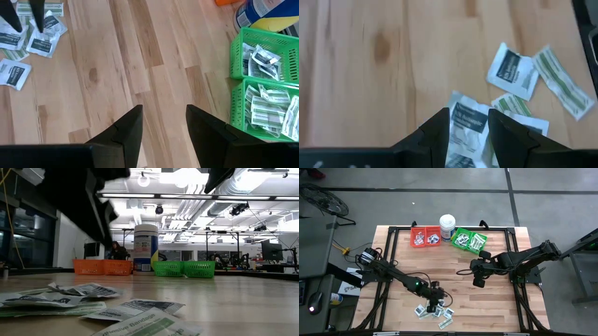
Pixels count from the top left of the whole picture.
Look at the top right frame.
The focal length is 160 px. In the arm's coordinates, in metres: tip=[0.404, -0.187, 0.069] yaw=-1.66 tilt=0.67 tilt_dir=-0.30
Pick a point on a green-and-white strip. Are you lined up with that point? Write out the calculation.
Green-and-white strip: at (562, 82)
Where the gripper would land, going straight down: (459, 124)
Error right in the picture ≈ 0.126 m
Error up in the picture ≈ 0.049 m
Picture right, in the arm's axes = (cos(yaw), sin(yaw)) = (cos(-1.66), sin(-1.66)) = (-0.089, -0.996)
Picture up, in the arm's axes = (-sin(yaw), cos(yaw)) = (0.996, -0.089)
Move = error right · picture right + error up · picture up = 0.126 · (-0.089, -0.996) + 0.049 · (0.996, -0.089) = (0.038, -0.130) m
Goal = tip + move = (0.404, -0.187) + (0.038, -0.130) = (0.442, -0.317) m
Length of the move = √(0.038² + (-0.130)²) = 0.135 m
Lined up (within 0.02 m)? 0.135 ≥ 0.02, so no
